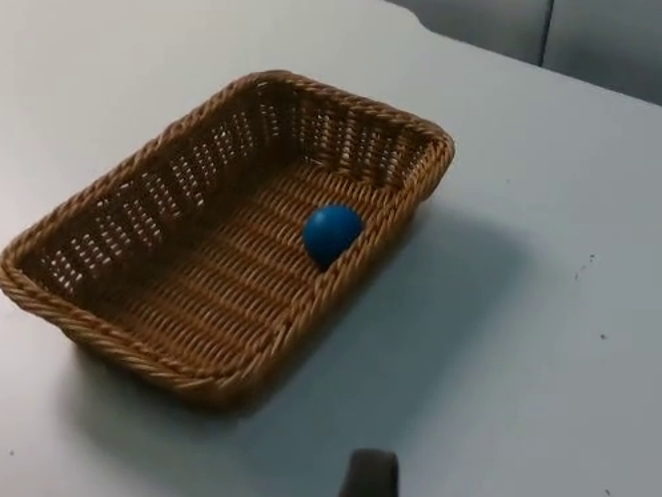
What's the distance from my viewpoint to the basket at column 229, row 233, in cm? I'd estimate 60.3 cm.
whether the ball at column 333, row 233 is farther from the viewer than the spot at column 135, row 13 no
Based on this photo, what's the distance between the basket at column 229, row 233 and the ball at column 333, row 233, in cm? My estimate is 9.6 cm.
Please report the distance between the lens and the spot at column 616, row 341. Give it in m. I'd estimate 0.533 m.
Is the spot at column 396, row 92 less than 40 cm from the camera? no
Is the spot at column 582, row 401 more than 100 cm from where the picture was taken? no
